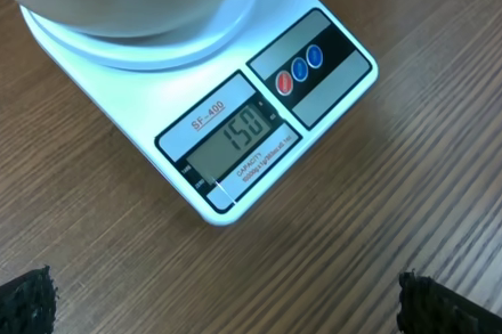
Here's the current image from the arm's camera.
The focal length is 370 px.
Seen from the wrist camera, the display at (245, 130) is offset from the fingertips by 0.6 cm right.
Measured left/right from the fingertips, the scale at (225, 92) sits 0.6 cm left.
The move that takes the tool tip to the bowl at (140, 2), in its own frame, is 3.7 cm left, 6.4 cm up and 9.1 cm forward.
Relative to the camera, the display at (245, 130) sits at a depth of 21.2 cm.
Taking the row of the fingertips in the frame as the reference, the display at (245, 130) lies above it.
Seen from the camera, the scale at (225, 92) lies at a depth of 21.4 cm.
